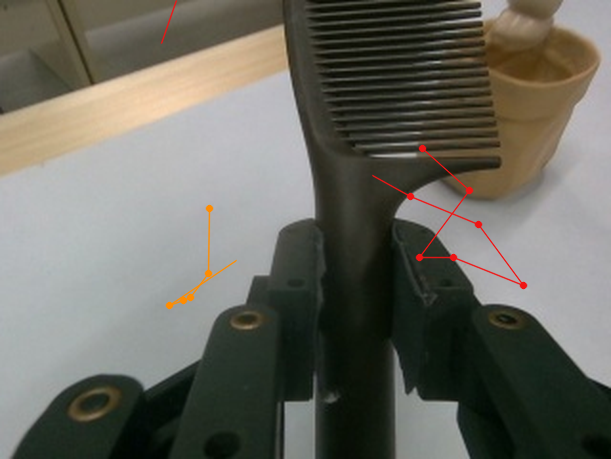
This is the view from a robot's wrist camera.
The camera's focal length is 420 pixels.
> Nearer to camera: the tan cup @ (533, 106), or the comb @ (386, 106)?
The comb is nearer.
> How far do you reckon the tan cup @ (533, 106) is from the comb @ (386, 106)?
roughly 13.7 centimetres
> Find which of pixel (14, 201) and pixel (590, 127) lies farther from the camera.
It's pixel (590, 127).
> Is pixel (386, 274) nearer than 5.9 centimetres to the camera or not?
No.
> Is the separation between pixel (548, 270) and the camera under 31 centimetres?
Yes.
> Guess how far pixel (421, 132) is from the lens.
Estimated at 8.8 centimetres.
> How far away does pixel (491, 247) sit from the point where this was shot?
That's 22.1 centimetres.
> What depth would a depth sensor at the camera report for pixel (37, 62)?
Approximately 148.7 centimetres.
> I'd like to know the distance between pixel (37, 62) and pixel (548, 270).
I'd say 178.3 centimetres.
